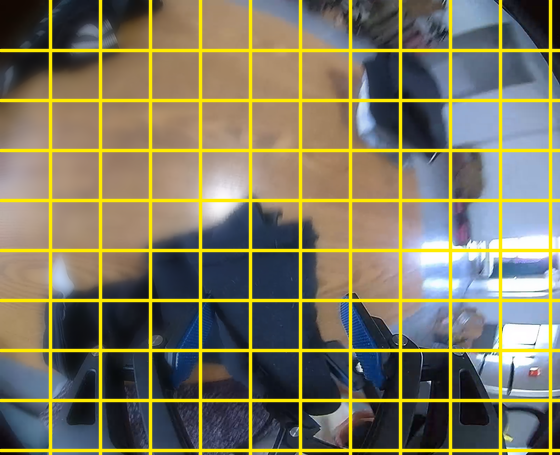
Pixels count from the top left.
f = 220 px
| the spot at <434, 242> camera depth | 1548 mm |
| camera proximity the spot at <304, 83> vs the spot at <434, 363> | The spot at <434, 363> |
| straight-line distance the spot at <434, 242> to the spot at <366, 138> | 1706 mm |
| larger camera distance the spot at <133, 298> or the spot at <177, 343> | The spot at <133, 298> |
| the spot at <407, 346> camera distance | 65 mm |
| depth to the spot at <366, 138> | 369 mm |
